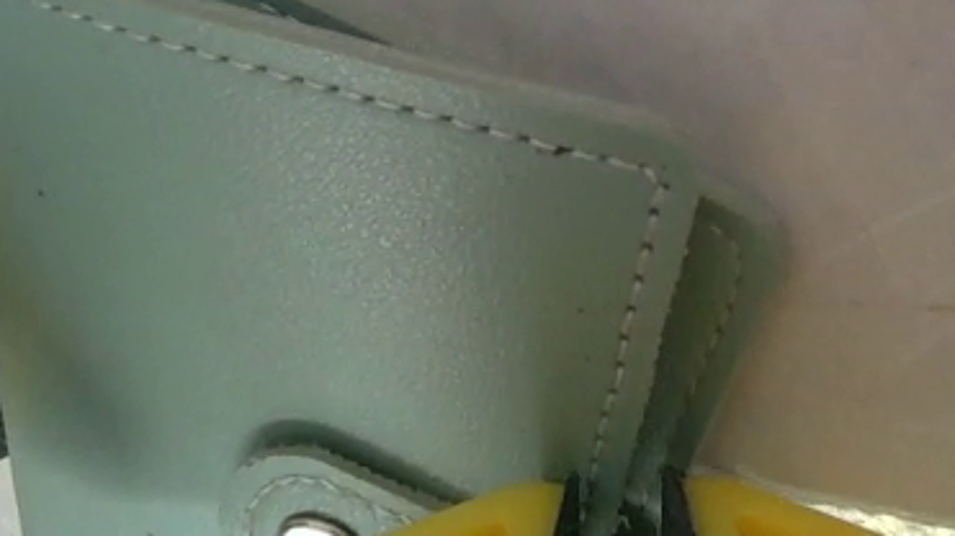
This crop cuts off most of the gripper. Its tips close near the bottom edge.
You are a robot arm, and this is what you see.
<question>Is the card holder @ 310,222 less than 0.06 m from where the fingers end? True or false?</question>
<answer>True</answer>
